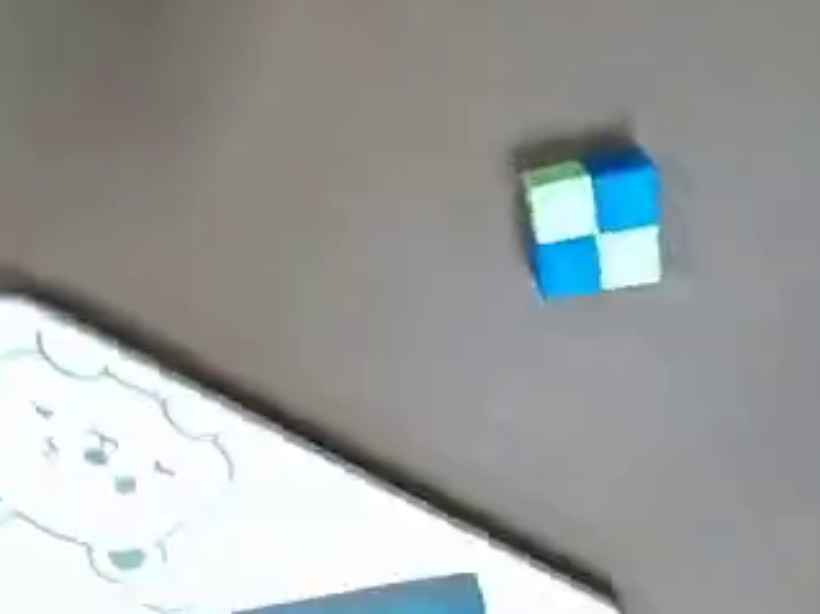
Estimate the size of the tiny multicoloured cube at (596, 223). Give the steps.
Actual span ~ 4.4 cm
Edges: (588, 156), (605, 289)
Apparent span = sqrt((605 - 588)**2 + (289 - 156)**2) = 134 px
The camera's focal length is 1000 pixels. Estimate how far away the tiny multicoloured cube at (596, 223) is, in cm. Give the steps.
Distance = focal length * actual span / apparent span = 1000 * 4.4 / 134 = 32.8 cm
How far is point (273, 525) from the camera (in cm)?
38.6
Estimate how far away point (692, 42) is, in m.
0.315
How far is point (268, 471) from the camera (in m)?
0.376
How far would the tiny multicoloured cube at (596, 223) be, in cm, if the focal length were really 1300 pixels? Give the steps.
Distance = focal length * actual span / apparent span = 1300 * 4.4 / 134 = 42.7 cm
